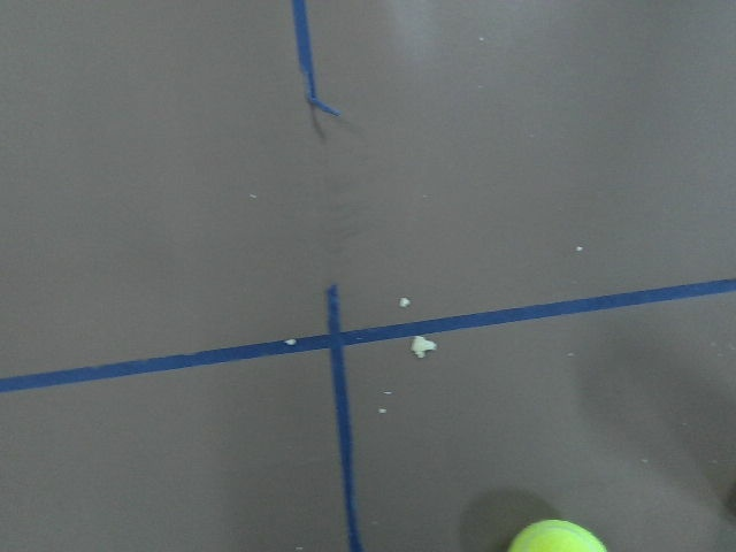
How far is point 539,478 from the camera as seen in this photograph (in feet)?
1.231

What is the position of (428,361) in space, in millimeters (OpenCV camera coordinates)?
(42, 58, 374)

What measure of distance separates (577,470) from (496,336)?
0.111 metres

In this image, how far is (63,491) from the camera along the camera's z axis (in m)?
0.356

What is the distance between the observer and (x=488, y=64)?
38.6cm

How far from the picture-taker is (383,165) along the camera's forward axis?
1.239 feet

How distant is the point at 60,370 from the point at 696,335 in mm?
448

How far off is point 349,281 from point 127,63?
217mm

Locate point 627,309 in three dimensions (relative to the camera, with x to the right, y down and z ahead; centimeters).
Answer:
(18.7, 2.3, 38.5)

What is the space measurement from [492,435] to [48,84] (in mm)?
393

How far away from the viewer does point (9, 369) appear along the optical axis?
35.7 centimetres

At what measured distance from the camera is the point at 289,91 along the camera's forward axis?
14.84 inches

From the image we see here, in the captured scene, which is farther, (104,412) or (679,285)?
(679,285)

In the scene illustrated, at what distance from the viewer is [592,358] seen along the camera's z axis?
382 millimetres

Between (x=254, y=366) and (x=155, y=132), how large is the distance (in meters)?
0.176

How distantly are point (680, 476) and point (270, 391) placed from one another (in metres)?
0.299

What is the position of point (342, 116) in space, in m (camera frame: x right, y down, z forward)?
(-0.018, -0.114, 0.378)

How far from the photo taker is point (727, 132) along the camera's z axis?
396 mm

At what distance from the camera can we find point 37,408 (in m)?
0.358

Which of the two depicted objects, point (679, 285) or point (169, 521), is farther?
point (679, 285)
